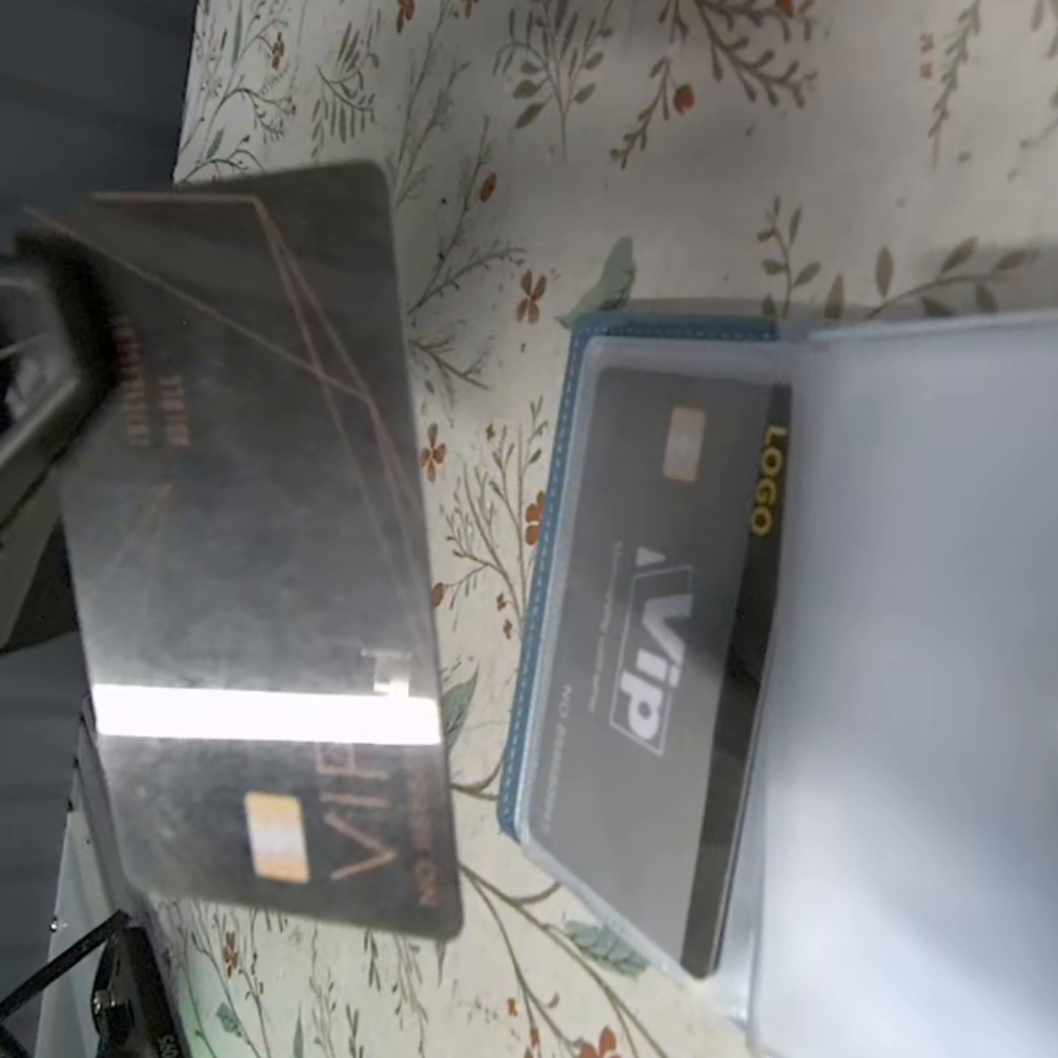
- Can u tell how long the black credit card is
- Somewhere around 8.4 cm.
